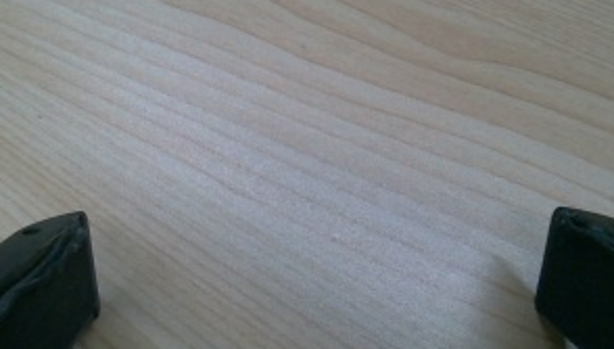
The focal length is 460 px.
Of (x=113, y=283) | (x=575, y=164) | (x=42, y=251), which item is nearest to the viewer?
(x=42, y=251)

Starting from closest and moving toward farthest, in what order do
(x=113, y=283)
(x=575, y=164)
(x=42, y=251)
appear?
1. (x=42, y=251)
2. (x=113, y=283)
3. (x=575, y=164)

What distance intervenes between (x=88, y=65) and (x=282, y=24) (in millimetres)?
57

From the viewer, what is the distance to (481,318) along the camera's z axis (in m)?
0.098

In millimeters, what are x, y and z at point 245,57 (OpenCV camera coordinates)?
(-18, -33, 128)

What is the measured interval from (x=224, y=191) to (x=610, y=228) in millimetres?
76

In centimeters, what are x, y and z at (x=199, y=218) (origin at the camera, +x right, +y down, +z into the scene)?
(-2.5, 1.0, 10.4)

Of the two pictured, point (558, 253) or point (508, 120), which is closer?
point (558, 253)

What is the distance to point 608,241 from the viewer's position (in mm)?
72

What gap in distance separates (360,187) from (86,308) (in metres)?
0.065

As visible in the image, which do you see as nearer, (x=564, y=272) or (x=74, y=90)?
(x=564, y=272)

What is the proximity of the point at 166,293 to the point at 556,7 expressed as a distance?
0.140 meters

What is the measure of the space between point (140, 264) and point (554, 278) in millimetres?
82

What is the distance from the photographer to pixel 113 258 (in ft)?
0.323

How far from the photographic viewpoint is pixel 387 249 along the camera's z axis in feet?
0.340

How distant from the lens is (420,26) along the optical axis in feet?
0.451

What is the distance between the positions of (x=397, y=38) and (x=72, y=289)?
0.107m

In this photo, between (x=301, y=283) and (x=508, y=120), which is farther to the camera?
(x=508, y=120)

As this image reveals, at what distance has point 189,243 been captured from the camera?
10.1 cm

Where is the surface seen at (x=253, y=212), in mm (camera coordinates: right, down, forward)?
(-13, 9, 106)

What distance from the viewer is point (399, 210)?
0.108 m

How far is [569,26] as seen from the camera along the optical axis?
5.54 inches

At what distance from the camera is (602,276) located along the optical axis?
2.88 inches
